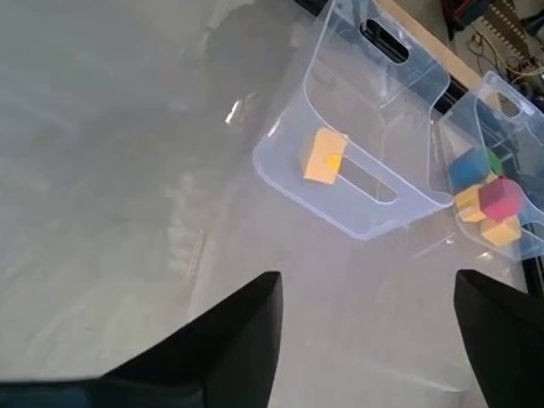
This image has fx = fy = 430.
estimated 3D distance, the yellow block located at x=323, y=159 to the red block located at x=502, y=195 (centimeters):
21.9
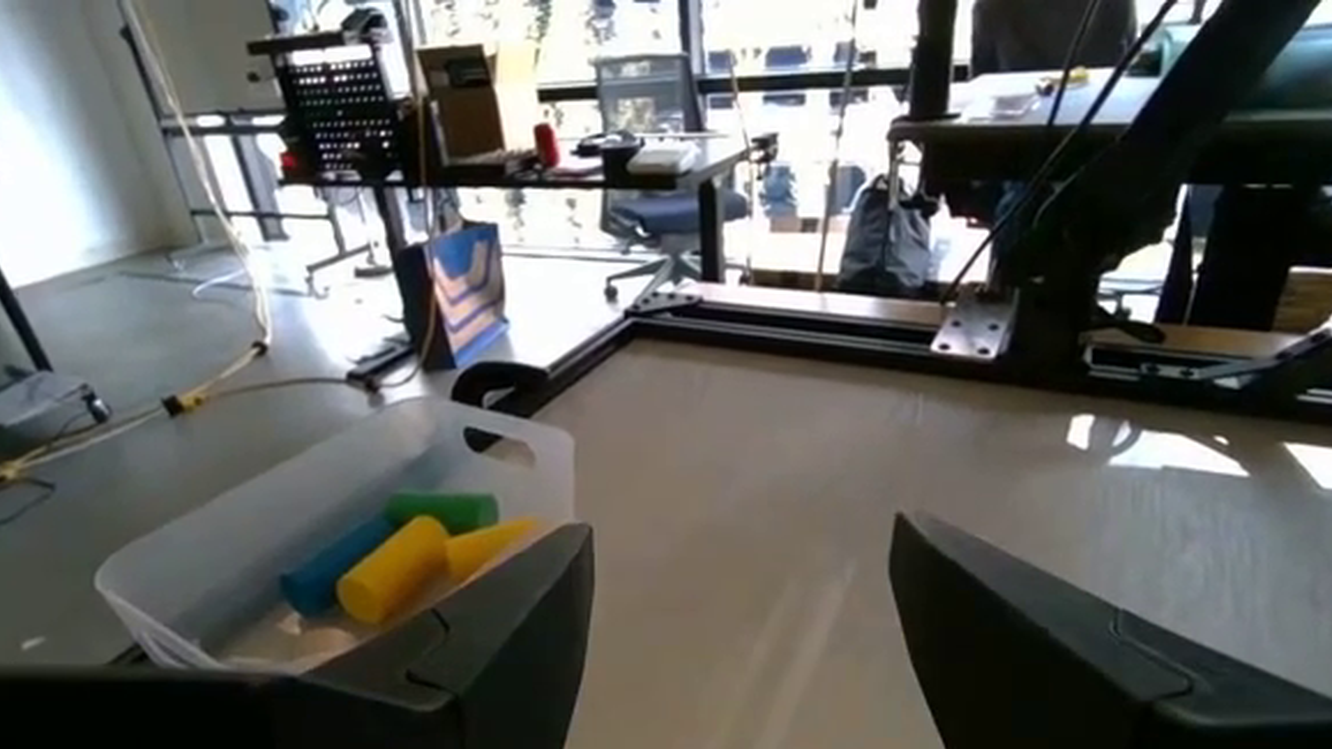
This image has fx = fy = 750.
estimated 3D distance, the yellow block located at x=383, y=584 to the small red cylinder located at x=547, y=146 (centimeters):
202.8
